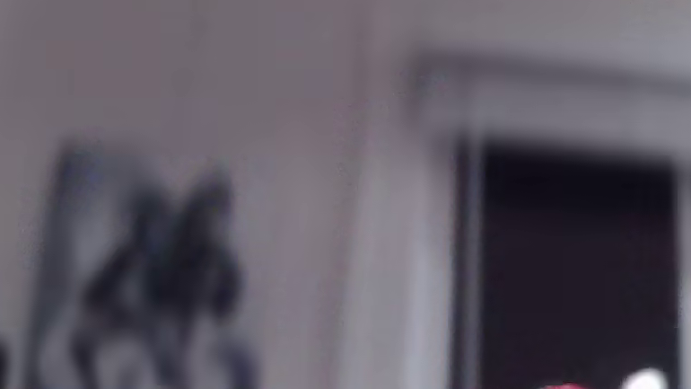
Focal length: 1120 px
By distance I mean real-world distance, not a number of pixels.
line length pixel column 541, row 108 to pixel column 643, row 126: 18 cm.
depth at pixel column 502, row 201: 181 cm.
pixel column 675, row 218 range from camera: 179 cm.
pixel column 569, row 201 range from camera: 181 cm.
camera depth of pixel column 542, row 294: 174 cm.
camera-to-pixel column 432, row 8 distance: 193 cm.
